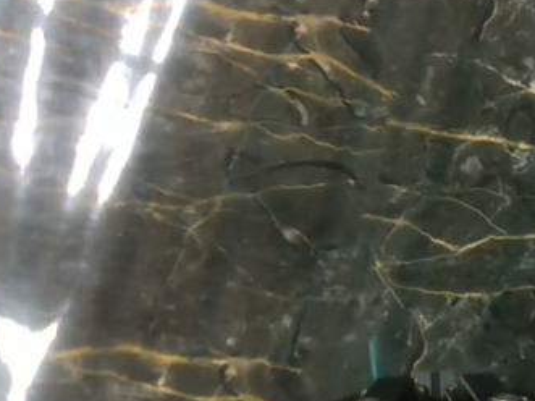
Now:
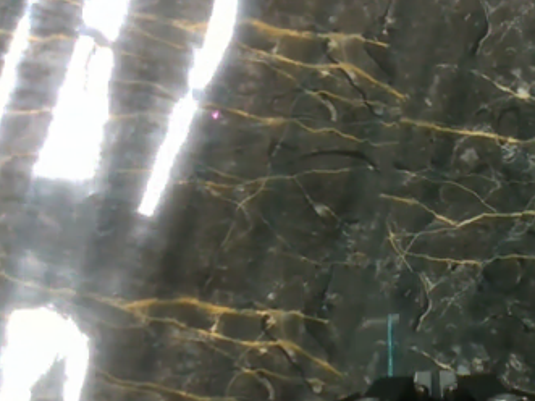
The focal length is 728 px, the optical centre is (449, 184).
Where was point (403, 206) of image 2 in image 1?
[391, 228]
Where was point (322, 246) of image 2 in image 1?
[293, 279]
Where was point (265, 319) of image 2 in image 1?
[224, 369]
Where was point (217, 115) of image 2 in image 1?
[158, 120]
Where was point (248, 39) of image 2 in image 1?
[195, 24]
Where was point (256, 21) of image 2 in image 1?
[204, 2]
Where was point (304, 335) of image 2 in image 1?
[272, 388]
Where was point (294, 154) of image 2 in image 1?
[257, 166]
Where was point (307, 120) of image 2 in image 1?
[272, 124]
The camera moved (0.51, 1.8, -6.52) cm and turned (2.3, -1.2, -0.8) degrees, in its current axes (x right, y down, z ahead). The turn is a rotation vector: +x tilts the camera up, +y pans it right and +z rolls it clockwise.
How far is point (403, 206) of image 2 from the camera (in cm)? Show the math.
Match in image 1: (391, 228)
Lens distortion: small
With the camera's turn undone = (391, 228) rotated by (-2.3, 1.2, 0.8) degrees = (405, 257)
Parallax in y = 257 - 206 = 51 px
Pixels from centre = 257 - 184 = 73 px
Depth = (focal length · move down - pixels from centre · move ahead) / parallax = (728 · 1.8 - 73 · (-6.52)) / 51 = (1310.4 - (-475.96)) / 51 = 1786.36 / 51 = 35.0 cm
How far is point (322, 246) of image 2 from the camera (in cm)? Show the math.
Match in image 1: (293, 279)
Lens distortion: small
With the camera's turn undone = (293, 279) rotated by (-2.3, 1.2, 0.8) degrees = (306, 306)
Parallax in y = 306 - 246 = 60 px
Pixels from centre = 306 - 184 = 122 px
Depth = (focal length · move down - pixels from centre · move ahead) / parallax = (728 · 1.8 - 122 · (-6.52)) / 60 = (1310.4 - (-795.44)) / 60 = 2105.84 / 60 = 35.1 cm
